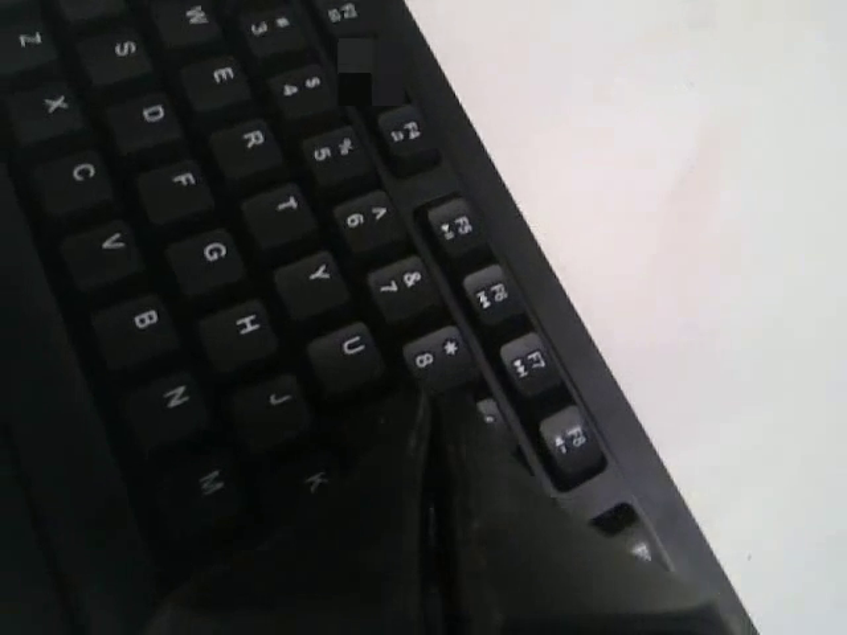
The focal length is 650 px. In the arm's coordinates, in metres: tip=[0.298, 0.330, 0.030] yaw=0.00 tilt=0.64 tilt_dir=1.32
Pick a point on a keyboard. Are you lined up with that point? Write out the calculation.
Keyboard: at (271, 237)
Spot straight below the gripper: (407, 472)
Offset right in the picture: about -0.033 m
Offset up in the picture: about 0.052 m
Picture right, in the arm's axes = (cos(yaw), sin(yaw)) = (cos(0.00), sin(0.00)) = (1.000, 0.000)
Picture up, in the arm's axes = (-sin(yaw), cos(yaw)) = (0.000, 1.000)
Move = offset right * picture right + offset up * picture up = -0.033 * (1.000, 0.000) + 0.052 * (0.000, 1.000) = (-0.033, 0.052) m
Target = tip + move = (0.298, 0.330) + (-0.033, 0.052) = (0.265, 0.382) m
Length of the move = sqrt((-0.033)^2 + 0.052^2) = 0.062 m
Lined up (within 0.02 m)? 0.062 >= 0.02, so no
